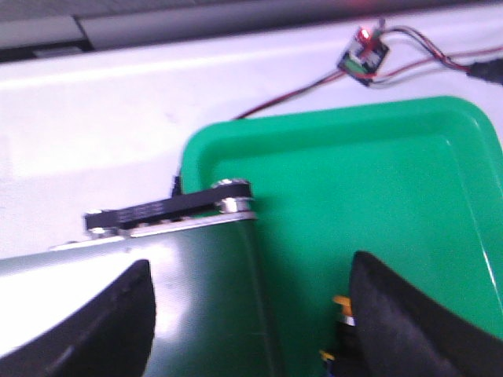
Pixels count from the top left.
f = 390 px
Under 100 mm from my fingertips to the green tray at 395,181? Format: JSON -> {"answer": false}
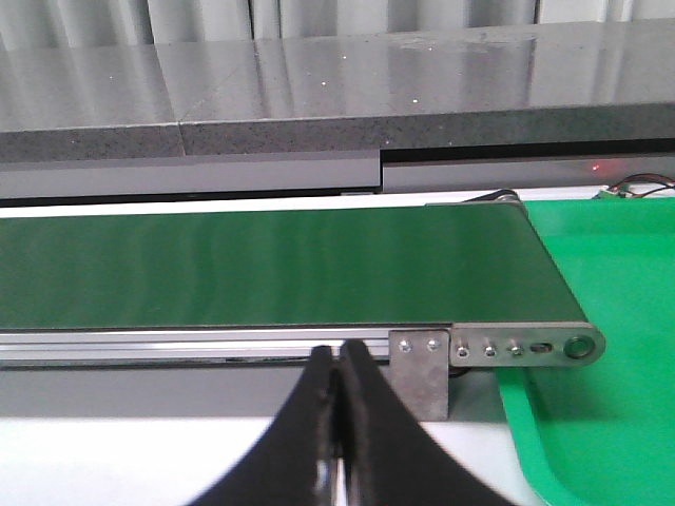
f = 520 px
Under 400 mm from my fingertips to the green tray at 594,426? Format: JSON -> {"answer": true}
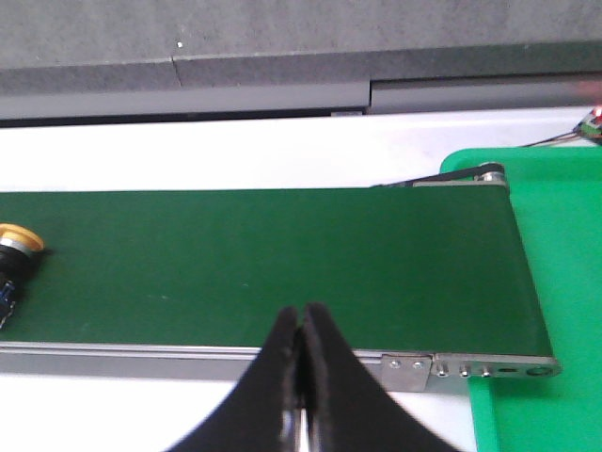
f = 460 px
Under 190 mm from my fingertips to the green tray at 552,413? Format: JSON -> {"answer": false}
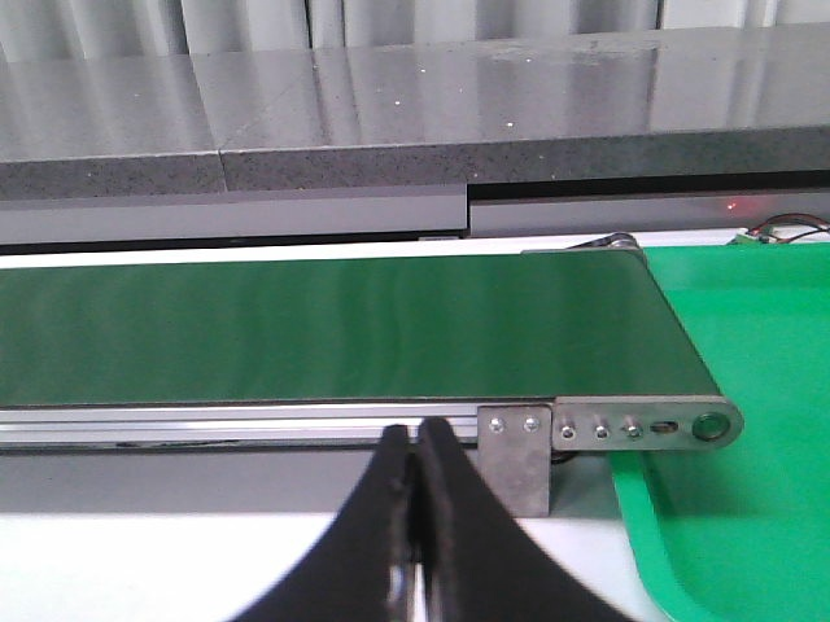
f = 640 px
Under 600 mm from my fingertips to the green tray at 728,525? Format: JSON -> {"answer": true}
